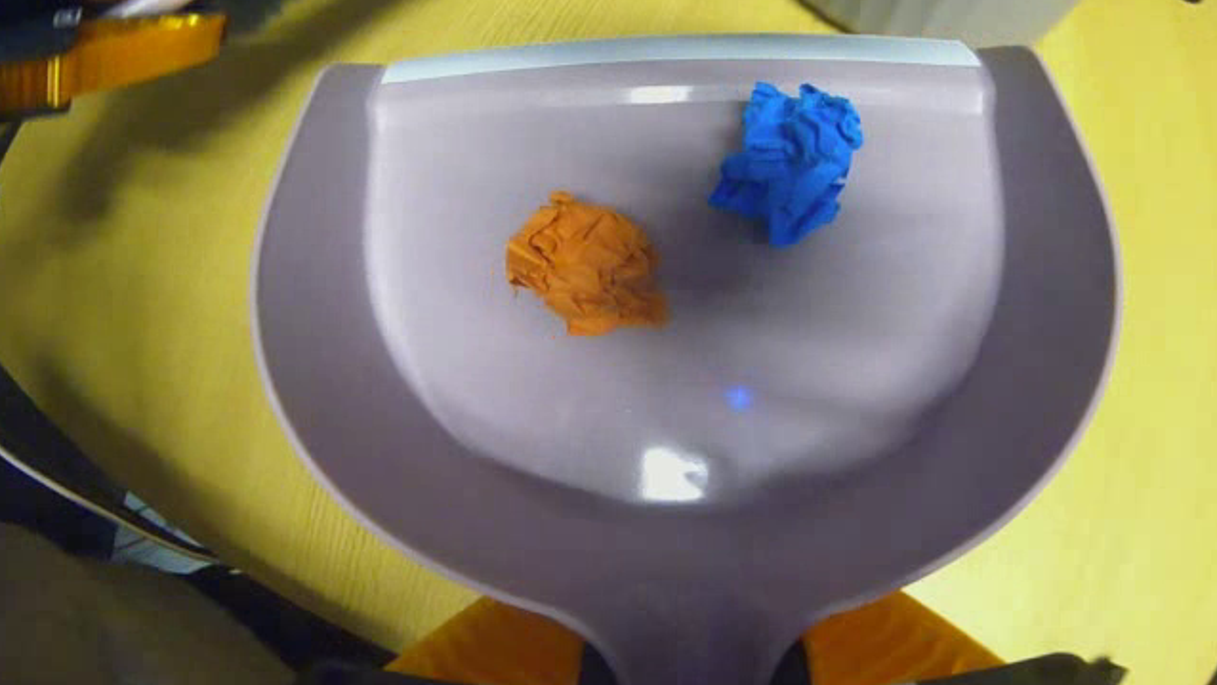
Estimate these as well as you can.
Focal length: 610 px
Q1. For reaching the blue paper ball at (788,163), does the orange paper ball at (586,266) go up or down in the picture?
Options: up | down
A1. up

Q2. Quick one: in the image, is the blue paper ball at (788,163) right of the orange paper ball at (586,266) or left of it?
Options: right | left
A2. right

Q3. On screen, relative to the dustpan, is the blue paper ball at (788,163) up or down?
Options: up | down
A3. up

Q4. Compared with 0.06m, is the blue paper ball at (788,163) narrower?
Options: Yes | No
A4. Yes

